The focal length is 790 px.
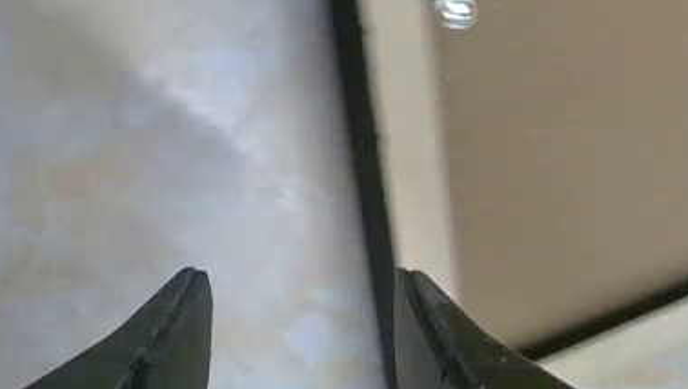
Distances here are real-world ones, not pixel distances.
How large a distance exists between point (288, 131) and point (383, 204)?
3.2 centimetres

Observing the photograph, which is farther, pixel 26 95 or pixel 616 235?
pixel 616 235

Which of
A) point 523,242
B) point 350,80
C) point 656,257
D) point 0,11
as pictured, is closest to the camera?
point 0,11

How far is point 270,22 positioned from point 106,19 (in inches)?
1.45

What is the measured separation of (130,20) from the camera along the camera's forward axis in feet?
0.55

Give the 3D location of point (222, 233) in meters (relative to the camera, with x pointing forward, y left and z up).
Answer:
(0.190, 0.030, -0.009)

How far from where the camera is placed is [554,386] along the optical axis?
0.09 meters

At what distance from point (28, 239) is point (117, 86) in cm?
3.9

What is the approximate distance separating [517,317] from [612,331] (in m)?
0.03

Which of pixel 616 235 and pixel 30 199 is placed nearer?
pixel 30 199

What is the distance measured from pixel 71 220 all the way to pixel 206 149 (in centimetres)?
3.4

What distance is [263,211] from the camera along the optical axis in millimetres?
193

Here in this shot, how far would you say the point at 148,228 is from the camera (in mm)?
181

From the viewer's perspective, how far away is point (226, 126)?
0.18 meters

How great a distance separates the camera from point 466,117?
20.4 cm

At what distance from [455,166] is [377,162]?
0.88 inches

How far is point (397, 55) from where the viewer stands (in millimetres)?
191

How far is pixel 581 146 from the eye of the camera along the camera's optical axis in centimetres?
22.2

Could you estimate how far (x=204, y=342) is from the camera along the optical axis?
5.31 inches

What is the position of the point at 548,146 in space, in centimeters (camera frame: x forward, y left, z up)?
(21.8, -5.6, 1.3)

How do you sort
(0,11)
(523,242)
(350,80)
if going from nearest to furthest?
(0,11)
(350,80)
(523,242)

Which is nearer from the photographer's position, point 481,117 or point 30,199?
point 30,199

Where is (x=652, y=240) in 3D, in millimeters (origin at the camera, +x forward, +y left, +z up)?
(243, -93, -14)
